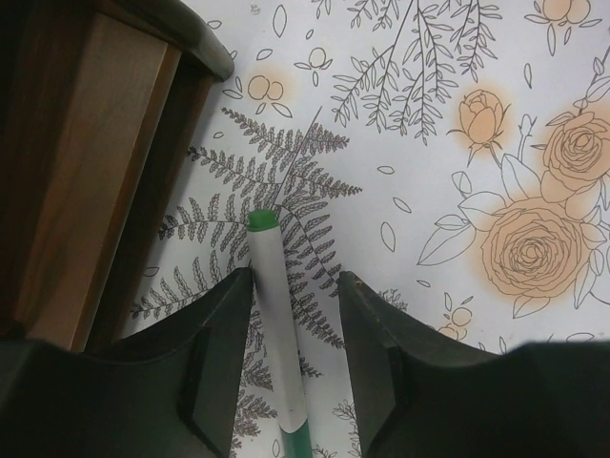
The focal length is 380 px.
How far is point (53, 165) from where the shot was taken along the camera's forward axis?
0.10m

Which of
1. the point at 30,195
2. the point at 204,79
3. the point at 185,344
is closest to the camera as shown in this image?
the point at 185,344

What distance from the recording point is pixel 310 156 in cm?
14.4

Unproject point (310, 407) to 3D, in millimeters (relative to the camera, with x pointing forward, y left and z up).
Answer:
(165, -6, -78)

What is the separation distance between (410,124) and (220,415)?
0.12m

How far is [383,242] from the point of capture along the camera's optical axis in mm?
149

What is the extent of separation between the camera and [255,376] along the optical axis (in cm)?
16.3

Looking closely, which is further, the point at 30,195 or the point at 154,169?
the point at 154,169

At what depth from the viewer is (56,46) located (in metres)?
0.10

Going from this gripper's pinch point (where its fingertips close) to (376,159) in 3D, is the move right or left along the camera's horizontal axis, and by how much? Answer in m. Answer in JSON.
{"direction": "right", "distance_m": 0.032}

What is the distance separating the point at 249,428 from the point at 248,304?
0.07m

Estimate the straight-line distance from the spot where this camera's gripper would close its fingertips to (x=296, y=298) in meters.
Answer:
0.01

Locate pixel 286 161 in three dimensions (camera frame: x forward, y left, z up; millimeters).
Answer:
(145, 4, 27)

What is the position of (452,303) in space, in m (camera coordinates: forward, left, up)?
(0.153, -0.063, -0.029)

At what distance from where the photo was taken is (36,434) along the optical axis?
3.3cm

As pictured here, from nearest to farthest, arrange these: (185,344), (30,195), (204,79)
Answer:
(185,344) → (30,195) → (204,79)

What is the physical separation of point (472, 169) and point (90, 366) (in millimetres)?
141

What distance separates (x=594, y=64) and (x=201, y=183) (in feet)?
0.50

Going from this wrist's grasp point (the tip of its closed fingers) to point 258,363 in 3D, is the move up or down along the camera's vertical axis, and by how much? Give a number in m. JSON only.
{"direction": "down", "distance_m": 0.039}

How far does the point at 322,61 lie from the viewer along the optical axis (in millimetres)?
137

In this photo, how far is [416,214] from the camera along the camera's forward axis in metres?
0.15

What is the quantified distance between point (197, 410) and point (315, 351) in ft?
0.31

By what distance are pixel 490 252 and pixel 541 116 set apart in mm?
54

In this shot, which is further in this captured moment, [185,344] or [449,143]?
[449,143]

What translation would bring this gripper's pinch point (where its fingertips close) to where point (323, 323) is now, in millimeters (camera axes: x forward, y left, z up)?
(7, -12, -20)

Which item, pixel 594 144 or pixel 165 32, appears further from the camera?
pixel 594 144

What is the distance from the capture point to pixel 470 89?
0.448ft
